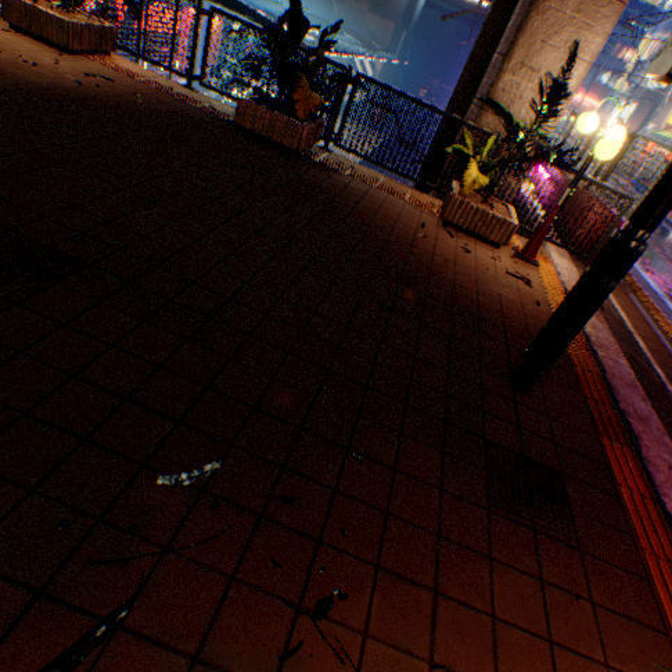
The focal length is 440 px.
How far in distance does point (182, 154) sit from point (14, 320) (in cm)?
338

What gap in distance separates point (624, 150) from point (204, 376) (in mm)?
9583

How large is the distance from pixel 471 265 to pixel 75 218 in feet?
14.0

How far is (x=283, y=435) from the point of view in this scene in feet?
7.95

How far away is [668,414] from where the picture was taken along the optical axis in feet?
13.9

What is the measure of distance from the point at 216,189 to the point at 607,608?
15.4 ft

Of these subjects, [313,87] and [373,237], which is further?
[313,87]

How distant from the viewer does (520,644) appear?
6.30ft

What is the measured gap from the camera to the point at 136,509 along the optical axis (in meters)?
1.87

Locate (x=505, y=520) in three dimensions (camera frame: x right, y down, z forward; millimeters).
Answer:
(959, 1043, 2454)

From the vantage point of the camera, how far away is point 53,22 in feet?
21.3

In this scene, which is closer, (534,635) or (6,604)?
(6,604)

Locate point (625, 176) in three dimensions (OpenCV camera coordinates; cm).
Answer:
(2075, -1137, 3085)

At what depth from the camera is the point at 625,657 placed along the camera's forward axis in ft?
6.65

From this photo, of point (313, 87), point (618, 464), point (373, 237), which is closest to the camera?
point (618, 464)

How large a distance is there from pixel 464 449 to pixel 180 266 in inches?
95.1

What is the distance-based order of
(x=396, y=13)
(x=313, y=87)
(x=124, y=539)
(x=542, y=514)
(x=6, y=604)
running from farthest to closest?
(x=396, y=13) → (x=313, y=87) → (x=542, y=514) → (x=124, y=539) → (x=6, y=604)

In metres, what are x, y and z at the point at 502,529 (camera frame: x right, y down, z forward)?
(0.92, 1.07, 2.39)

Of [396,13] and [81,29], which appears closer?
[81,29]

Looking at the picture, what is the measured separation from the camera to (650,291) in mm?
8420

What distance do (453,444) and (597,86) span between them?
238 feet

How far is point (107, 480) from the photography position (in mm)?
1929

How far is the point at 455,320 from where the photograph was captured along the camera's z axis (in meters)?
4.20
